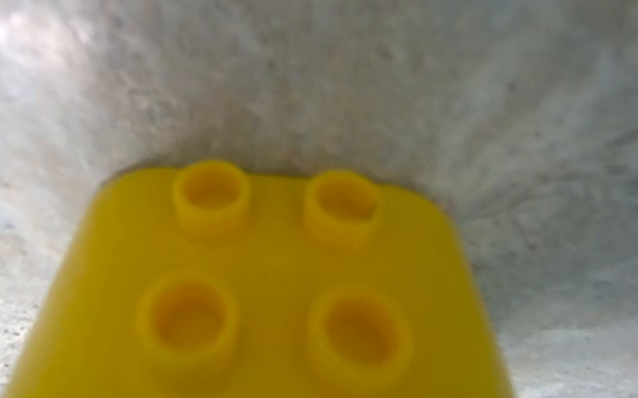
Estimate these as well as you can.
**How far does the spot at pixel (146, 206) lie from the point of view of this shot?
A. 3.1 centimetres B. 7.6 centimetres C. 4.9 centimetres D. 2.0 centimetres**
C

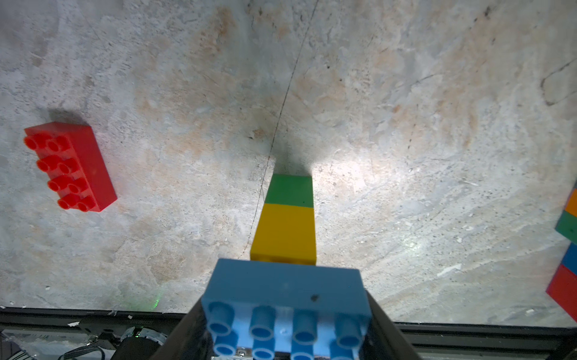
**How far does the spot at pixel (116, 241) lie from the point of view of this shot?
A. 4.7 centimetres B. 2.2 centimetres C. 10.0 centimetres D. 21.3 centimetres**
D

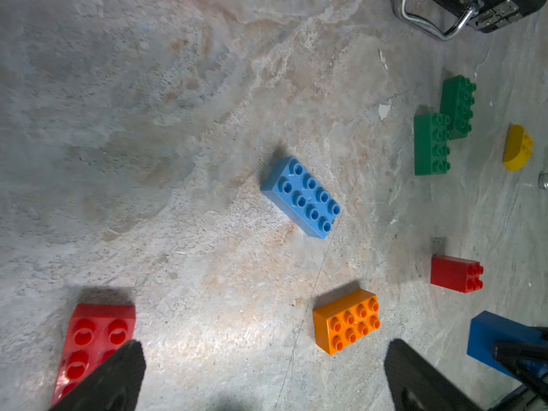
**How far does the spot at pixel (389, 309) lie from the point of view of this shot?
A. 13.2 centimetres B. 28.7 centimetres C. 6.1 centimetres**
B

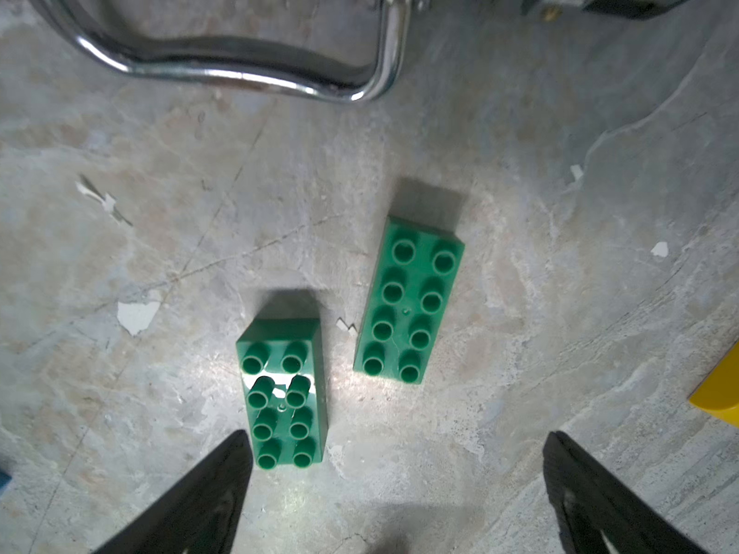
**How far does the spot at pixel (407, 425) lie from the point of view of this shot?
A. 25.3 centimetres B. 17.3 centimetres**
B

